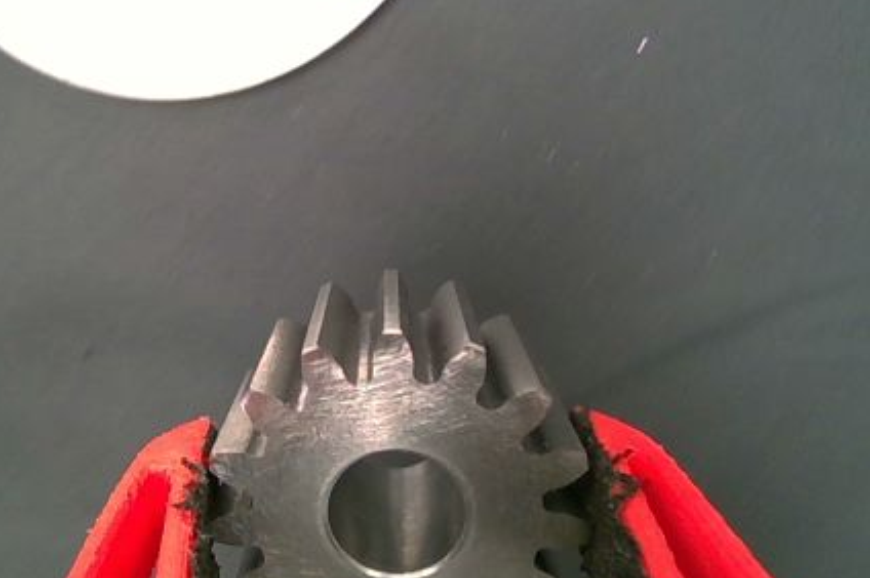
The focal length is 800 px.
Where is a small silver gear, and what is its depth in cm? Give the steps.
Location: (423, 542)
Opposite edges: (227, 418), (583, 528)
Size in the image = √((583 - 227)² + (528 - 418)²) = 373 px
Real size ≈ 4.1 cm
Distance = focal length × real size / size in the image = 800 × 4.1 / 373 = 8.8 cm
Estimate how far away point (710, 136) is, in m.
0.18
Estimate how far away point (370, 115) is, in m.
0.18
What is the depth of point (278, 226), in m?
0.19
